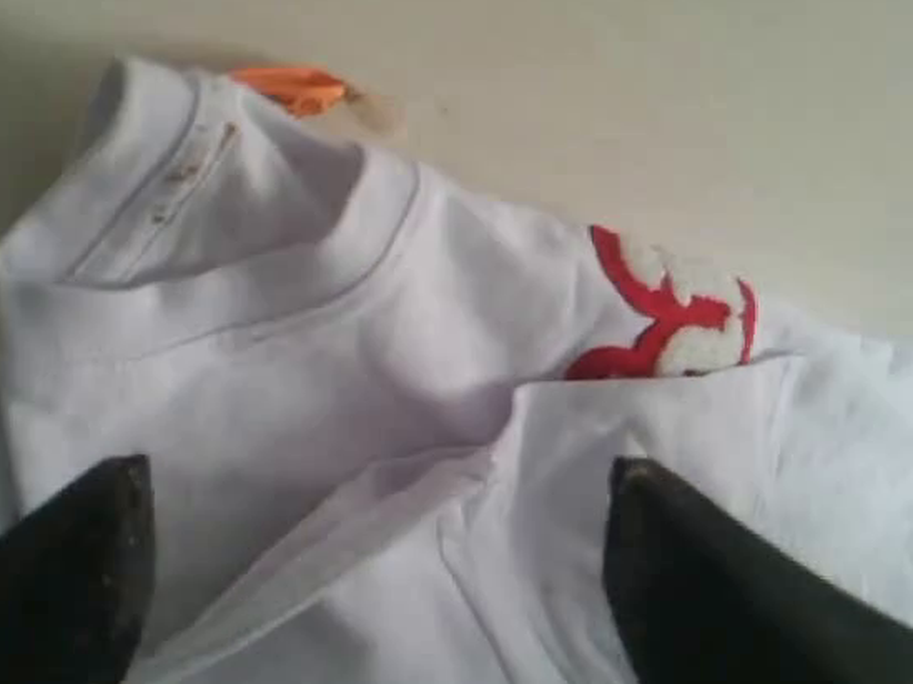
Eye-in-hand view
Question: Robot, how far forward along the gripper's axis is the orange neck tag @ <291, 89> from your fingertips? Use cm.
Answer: Around 14.0 centimeters forward.

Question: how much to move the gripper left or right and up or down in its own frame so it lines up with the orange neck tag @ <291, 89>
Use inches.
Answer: Shift 1.0 inches left and 1.8 inches up.

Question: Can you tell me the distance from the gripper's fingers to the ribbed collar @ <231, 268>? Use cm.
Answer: It measures 11.4 centimeters.

